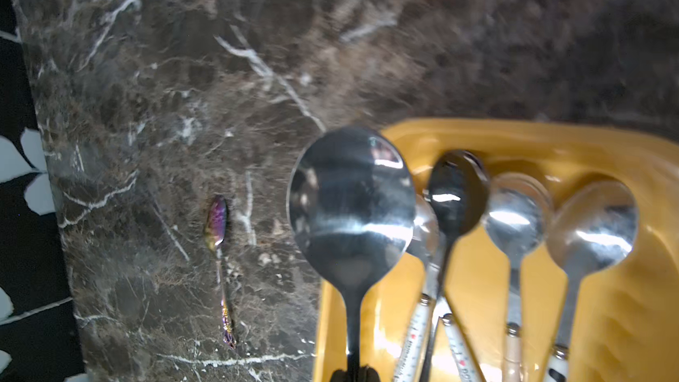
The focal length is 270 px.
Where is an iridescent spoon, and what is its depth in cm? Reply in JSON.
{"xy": [218, 214], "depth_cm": 28.5}
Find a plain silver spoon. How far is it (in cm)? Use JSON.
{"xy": [593, 229], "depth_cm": 14.1}
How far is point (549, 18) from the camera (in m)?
0.154
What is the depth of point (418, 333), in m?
0.203
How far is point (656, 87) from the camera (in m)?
0.140
